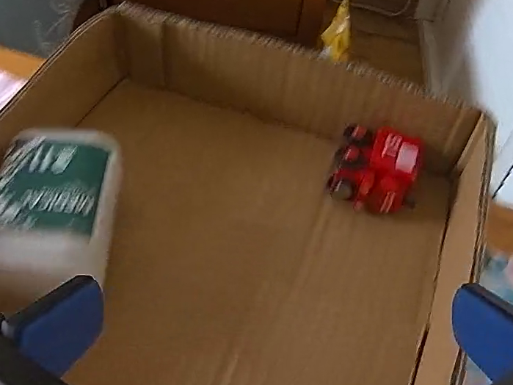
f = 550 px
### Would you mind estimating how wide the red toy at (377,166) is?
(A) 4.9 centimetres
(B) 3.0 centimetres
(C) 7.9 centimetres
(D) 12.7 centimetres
(A)

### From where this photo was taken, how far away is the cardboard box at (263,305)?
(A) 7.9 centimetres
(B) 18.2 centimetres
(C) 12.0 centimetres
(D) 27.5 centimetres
(D)

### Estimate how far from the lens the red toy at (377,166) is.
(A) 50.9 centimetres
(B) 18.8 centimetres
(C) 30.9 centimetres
(C)

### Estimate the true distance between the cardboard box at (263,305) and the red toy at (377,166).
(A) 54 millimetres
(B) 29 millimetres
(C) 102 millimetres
(C)

